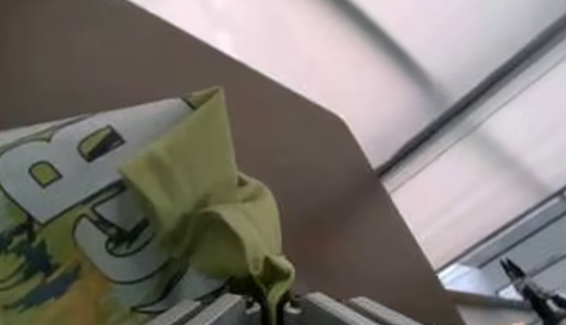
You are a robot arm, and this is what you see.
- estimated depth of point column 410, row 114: 1.329 meters.
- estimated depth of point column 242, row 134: 0.595 meters.
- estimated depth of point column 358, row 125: 1.287 meters.
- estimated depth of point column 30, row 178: 0.247 meters.
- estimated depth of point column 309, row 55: 1.041 meters.
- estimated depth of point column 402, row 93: 1.252 meters.
